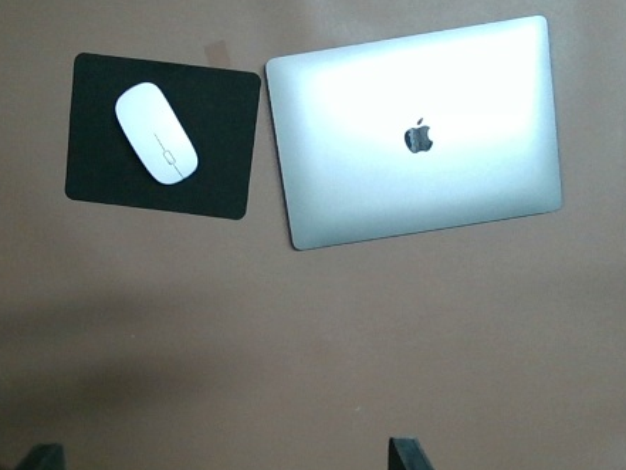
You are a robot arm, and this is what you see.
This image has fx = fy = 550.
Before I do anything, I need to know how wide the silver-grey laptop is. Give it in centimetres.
Approximately 21.0 centimeters.

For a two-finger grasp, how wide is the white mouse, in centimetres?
Approximately 5.7 centimeters.

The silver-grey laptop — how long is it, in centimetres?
Approximately 30.4 centimeters.

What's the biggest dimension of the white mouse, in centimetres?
Approximately 11.3 centimeters.

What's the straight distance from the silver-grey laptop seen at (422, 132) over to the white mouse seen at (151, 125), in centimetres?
Approximately 29.5 centimeters.

